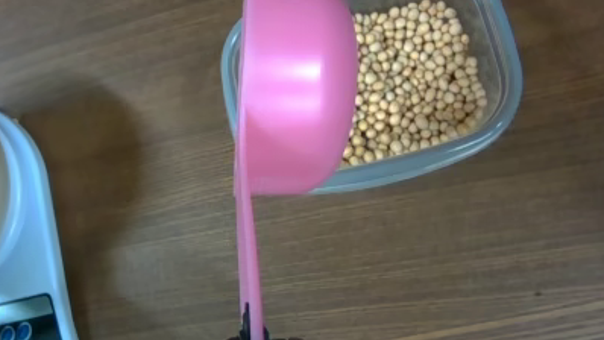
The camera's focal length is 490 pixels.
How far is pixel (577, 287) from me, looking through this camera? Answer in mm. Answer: It's 320 mm away.
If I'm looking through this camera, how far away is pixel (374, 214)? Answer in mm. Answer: That's 340 mm.
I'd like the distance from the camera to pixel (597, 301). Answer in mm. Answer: Roughly 318 mm from the viewpoint.
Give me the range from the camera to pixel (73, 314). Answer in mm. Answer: Roughly 355 mm.
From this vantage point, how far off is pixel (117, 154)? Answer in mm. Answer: About 367 mm.
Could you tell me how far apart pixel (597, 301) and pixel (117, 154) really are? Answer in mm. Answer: About 342 mm.
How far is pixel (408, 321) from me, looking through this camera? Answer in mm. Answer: 329 mm.
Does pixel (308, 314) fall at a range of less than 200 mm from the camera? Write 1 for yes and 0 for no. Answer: 0
